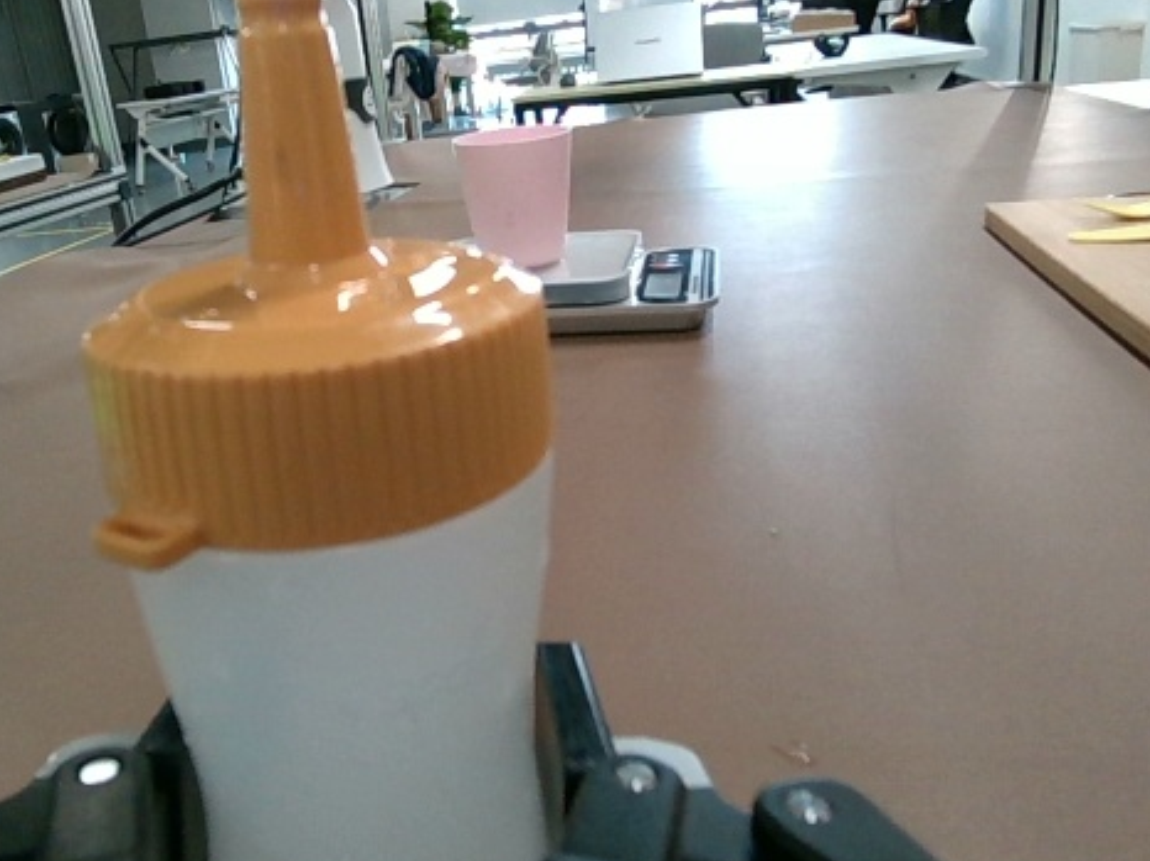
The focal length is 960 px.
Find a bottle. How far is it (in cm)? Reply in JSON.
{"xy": [322, 403], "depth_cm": 9.3}
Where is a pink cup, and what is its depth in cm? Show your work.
Pixel: (514, 168)
Endpoints: (465, 197), (568, 197)
Span in pixels = 568 − 465 = 103 px
Real span ≈ 6.6 cm
Depth = focal length × real span ÷ span in pixels = 960 × 6.6 ÷ 103 = 61.5 cm
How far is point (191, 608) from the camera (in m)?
0.104
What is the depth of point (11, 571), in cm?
38.7
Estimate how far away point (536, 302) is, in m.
0.110
